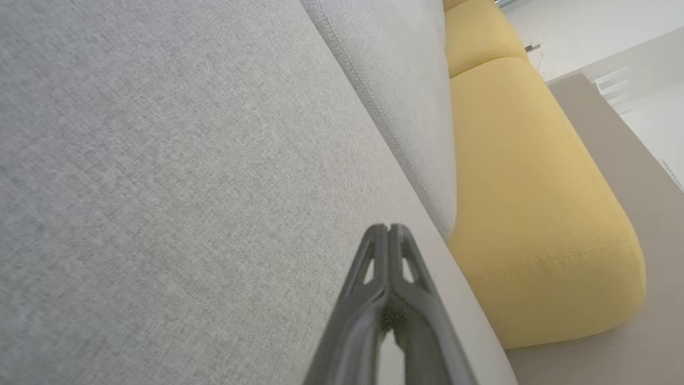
the spot at (127, 93) or the spot at (642, 160) in front: The spot at (127, 93)
the spot at (44, 332) to the spot at (599, 210) straight line: 33 inches
the spot at (44, 332)-to-spot at (599, 210) depth gap: 22 inches
